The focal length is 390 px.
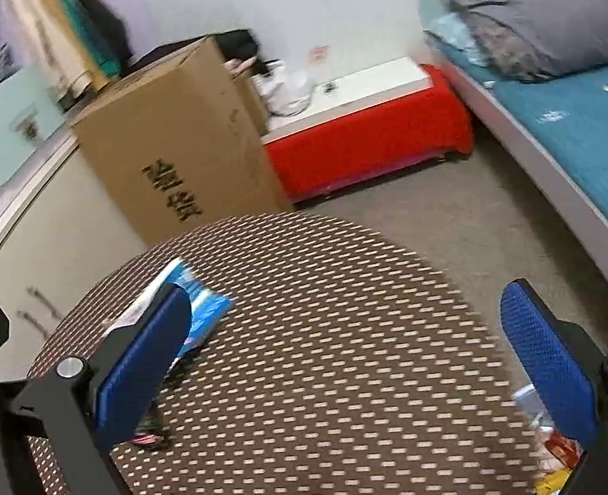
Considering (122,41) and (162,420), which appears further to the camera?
(122,41)

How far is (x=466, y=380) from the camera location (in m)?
0.24

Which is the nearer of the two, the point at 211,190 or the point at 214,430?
the point at 214,430

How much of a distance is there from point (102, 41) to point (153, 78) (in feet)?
1.42

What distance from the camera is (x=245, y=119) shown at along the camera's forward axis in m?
1.22

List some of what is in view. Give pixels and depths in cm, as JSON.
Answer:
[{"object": "red bench", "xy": [376, 141], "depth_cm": 139.0}, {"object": "gray rolled blanket", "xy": [576, 15], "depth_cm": 76.3}, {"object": "big cardboard box", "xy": [182, 160], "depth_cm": 104.2}]

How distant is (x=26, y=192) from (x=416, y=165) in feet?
4.75

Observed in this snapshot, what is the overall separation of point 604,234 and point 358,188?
1.10m

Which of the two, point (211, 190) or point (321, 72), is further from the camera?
point (321, 72)

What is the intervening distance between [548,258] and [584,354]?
115.0cm

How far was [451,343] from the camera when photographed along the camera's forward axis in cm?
26.3

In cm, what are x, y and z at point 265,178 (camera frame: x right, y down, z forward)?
(-13.0, -22.7, 127.6)

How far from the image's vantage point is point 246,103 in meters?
1.33

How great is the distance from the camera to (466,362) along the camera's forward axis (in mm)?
248

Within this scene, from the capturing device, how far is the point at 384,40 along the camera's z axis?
56.67 inches

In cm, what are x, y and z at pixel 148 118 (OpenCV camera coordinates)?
(-43.1, -32.9, 94.5)

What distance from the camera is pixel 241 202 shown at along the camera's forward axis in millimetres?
1162

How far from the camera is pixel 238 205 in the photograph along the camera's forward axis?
116.8 cm
